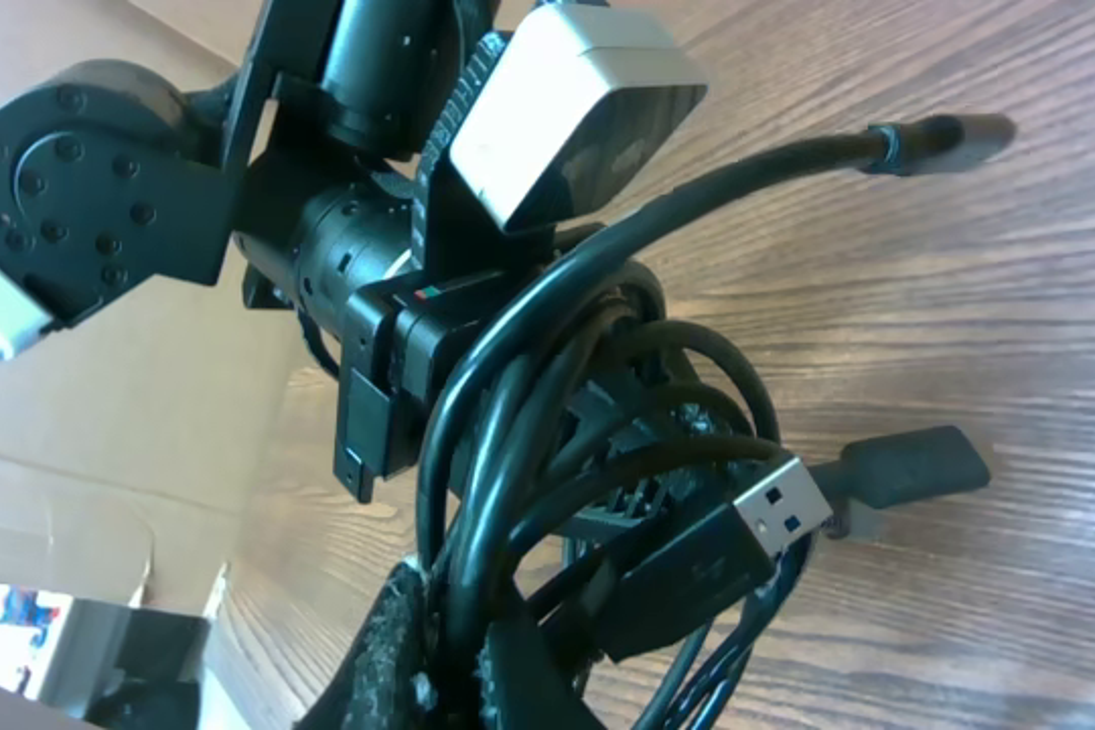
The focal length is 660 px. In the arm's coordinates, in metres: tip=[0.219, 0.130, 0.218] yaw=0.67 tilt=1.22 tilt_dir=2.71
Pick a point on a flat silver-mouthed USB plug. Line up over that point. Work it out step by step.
Flat silver-mouthed USB plug: pixel (773, 497)
Going straight down, the gripper lands at: (1018, 705)
Offset right in the image: about 0.013 m, ignoring height (the point only appears left of the landing spot because of the viewpoint)
Offset up in the image: about 0.029 m
Image right, in the arm's axes = (cos(yaw), sin(yaw)) = (cos(0.67), sin(0.67)) = (0.784, 0.621)
Image up, in the arm's axes = (-sin(yaw), cos(yaw)) = (-0.621, 0.784)
Move = offset right * image right + offset up * image up = 0.013 * (0.784, 0.621) + 0.029 * (-0.621, 0.784) = (-0.008, 0.031) m
Goal = tip + move = (0.219, 0.130) + (-0.008, 0.031) = (0.211, 0.161) m
Distance to move = sqrt((-0.008)^2 + 0.031^2) = 0.032 m
Lined up before the move (within 0.02 m)? 0.032 >= 0.02, so no
